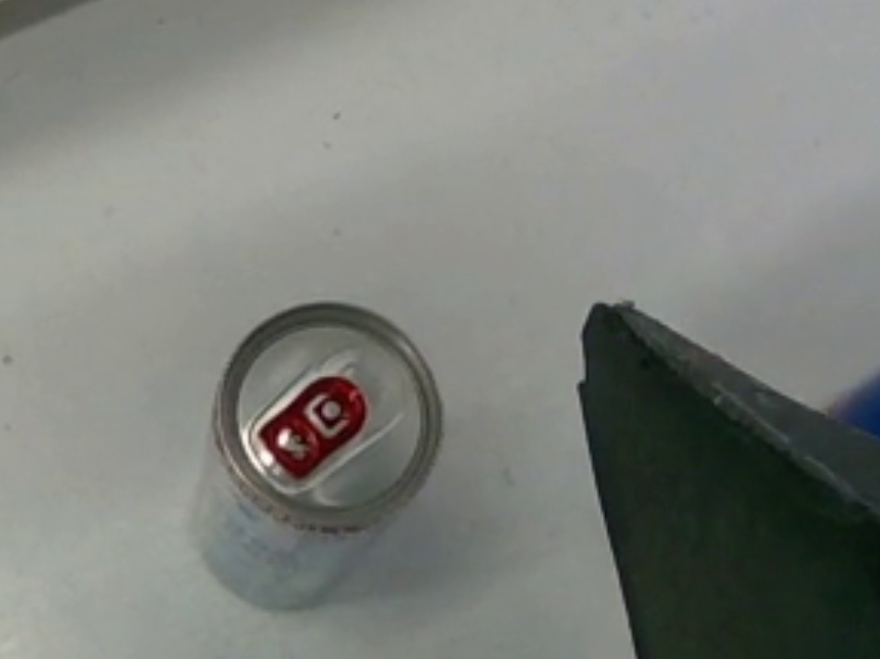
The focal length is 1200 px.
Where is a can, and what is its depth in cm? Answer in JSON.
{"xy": [326, 406], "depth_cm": 26.8}
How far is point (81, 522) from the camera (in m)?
0.379
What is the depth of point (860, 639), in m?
0.078
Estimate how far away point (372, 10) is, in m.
0.479
